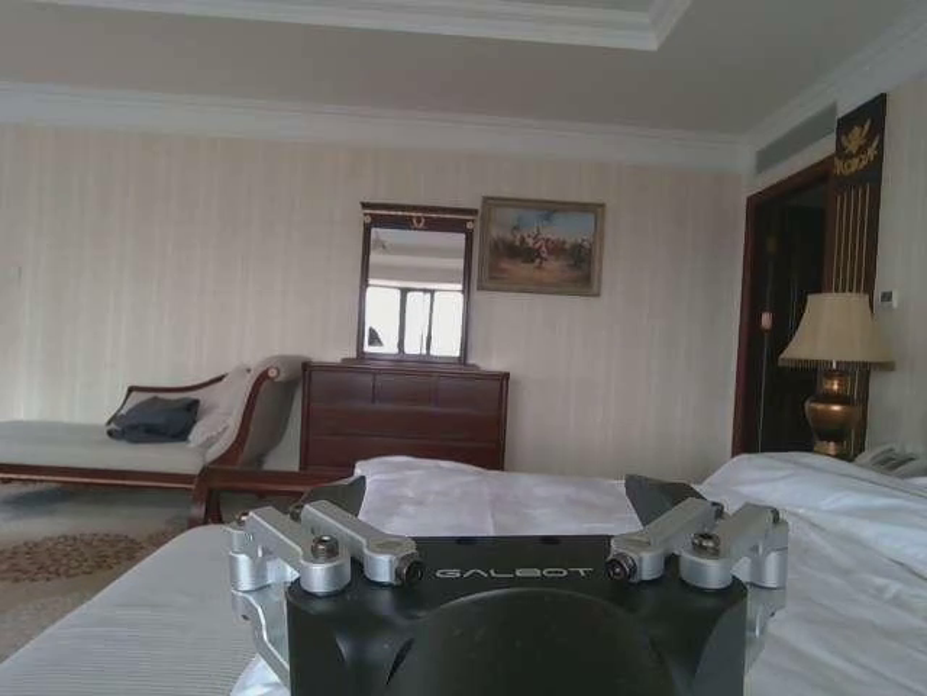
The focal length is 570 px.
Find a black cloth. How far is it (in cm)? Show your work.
Location: (160, 419)
Edges: (113, 419), (196, 419)
Size in pixels = 196 − 113 = 83 px
True size ≈ 42.4 cm
Distance from the camera = focal length × true size ÷ size in pixels = 570 × 42.4 ÷ 83 = 291.2 cm
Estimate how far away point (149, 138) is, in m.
3.56
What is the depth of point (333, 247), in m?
3.62
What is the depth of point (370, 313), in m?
3.59
